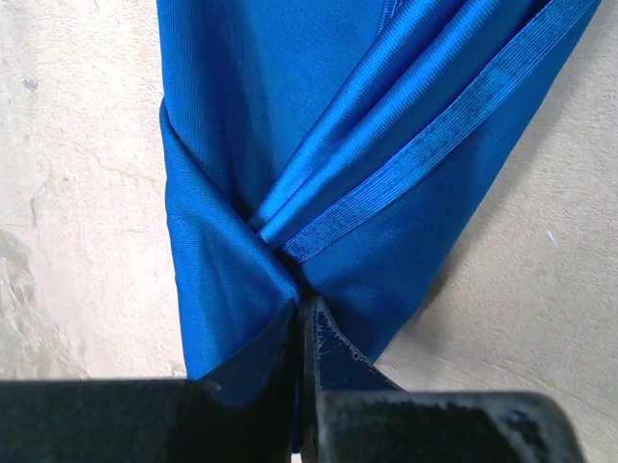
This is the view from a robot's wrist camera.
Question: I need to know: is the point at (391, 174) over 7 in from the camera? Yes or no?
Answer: No

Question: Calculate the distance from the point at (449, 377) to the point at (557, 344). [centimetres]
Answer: ~3.7 cm

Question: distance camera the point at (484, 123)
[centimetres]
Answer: 10.0 cm.

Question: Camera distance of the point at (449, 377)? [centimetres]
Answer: About 14.0 cm.

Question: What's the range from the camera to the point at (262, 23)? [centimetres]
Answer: 13.0 cm or so.

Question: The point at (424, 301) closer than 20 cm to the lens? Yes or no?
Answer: Yes

